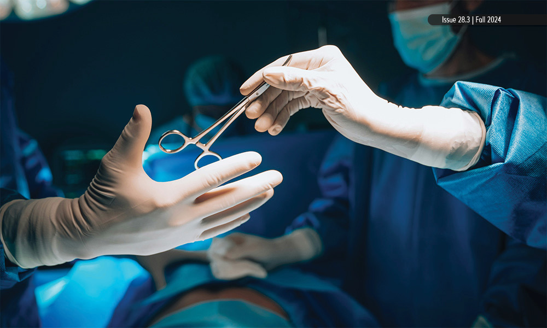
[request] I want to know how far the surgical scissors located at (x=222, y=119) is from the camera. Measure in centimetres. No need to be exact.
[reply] Close to 39 centimetres.
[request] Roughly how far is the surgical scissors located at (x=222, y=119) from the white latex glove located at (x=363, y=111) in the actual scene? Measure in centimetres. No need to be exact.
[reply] Around 14 centimetres, point to point.
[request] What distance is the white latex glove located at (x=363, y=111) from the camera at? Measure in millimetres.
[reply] The depth is 386 millimetres.
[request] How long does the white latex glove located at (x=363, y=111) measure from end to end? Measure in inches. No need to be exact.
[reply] About 10 inches.
